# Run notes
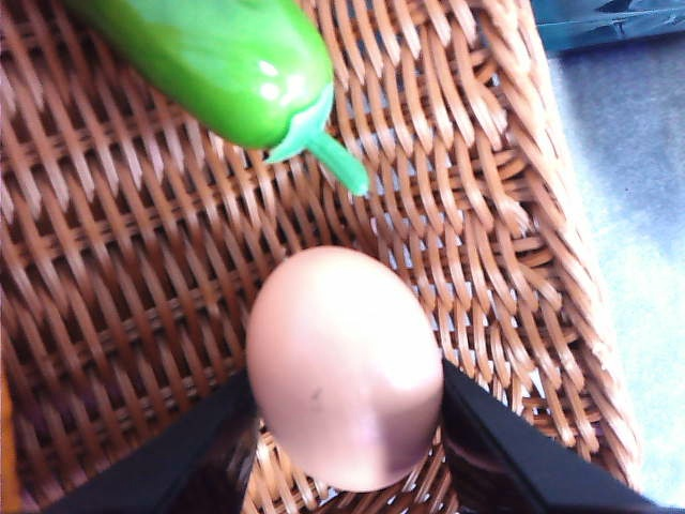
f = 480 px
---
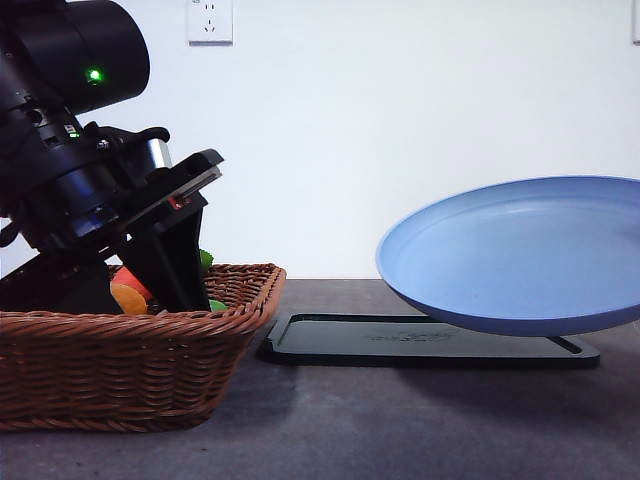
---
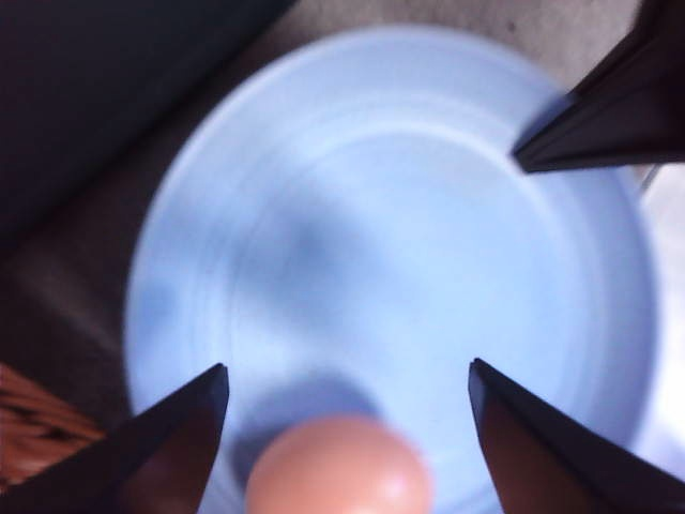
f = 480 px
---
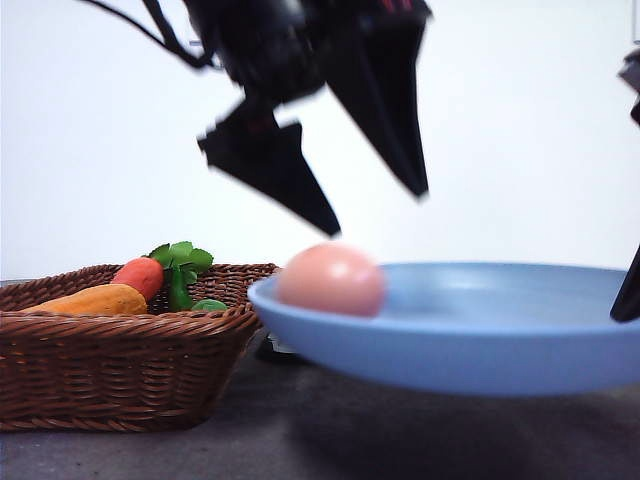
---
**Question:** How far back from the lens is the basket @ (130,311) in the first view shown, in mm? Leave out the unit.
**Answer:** 118

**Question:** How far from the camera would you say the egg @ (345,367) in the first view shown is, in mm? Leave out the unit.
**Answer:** 93

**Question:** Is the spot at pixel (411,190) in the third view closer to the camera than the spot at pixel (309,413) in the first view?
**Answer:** no

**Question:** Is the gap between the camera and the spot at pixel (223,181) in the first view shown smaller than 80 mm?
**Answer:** no

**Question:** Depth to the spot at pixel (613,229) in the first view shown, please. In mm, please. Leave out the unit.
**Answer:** 214

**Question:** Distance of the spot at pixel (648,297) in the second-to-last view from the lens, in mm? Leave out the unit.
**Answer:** 207

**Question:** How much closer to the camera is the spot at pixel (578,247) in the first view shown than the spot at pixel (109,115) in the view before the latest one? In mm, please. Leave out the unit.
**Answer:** 96

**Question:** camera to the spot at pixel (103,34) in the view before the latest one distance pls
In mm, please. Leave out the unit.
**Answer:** 211

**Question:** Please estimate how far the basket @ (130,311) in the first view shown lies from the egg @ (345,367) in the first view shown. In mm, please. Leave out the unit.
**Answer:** 58

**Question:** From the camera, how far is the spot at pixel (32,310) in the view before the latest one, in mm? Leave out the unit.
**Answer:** 194

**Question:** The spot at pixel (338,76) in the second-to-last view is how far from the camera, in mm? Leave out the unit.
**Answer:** 189

